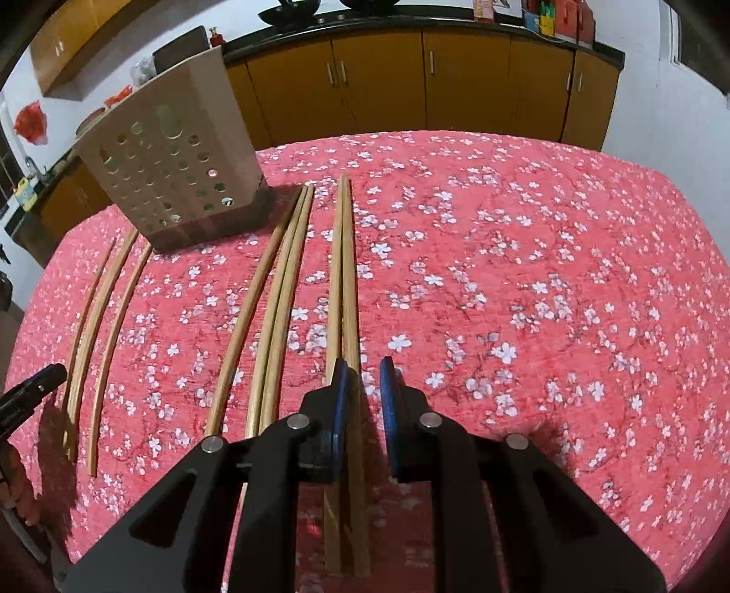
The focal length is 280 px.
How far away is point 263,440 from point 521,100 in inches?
61.49

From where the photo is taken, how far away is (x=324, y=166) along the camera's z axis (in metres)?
0.25

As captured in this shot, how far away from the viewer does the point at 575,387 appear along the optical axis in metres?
0.11

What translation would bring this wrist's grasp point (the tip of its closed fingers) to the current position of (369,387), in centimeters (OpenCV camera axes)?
(0.1, 0.7, 0.1)

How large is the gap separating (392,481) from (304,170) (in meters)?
0.26

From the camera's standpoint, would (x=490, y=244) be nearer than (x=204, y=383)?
No

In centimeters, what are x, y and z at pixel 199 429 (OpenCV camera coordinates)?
(-9.2, 7.4, 12.4)

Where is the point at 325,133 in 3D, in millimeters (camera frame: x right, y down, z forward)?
(-187, -775, 1177)

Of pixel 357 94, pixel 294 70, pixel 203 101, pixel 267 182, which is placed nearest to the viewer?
pixel 203 101

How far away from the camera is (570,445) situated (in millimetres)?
96

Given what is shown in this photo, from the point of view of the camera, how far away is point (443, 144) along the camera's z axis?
0.25 metres

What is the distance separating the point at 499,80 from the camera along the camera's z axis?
0.90 metres

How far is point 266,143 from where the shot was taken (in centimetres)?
118.0

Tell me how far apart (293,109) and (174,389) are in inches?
51.33

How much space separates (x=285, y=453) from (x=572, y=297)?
6.81 inches

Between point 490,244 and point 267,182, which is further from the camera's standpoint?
point 267,182

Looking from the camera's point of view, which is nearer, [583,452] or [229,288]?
[583,452]

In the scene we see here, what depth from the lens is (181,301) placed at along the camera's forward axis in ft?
0.58

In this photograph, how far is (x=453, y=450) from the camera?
0.214 feet

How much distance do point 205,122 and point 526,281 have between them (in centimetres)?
22.0

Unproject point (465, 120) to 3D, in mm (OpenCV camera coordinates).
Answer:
(486, -853, 1110)

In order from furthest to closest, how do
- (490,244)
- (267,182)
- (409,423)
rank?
1. (267,182)
2. (490,244)
3. (409,423)

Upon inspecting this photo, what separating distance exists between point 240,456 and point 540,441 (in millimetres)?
126

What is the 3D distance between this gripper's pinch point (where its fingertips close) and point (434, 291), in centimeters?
6.1

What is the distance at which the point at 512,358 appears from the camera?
12.7 cm

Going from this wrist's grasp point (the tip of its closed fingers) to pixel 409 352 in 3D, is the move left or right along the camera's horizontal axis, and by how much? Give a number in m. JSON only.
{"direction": "right", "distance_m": 0.021}

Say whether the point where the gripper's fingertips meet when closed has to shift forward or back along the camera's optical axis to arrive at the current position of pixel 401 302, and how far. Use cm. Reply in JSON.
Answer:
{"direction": "forward", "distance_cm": 2.6}
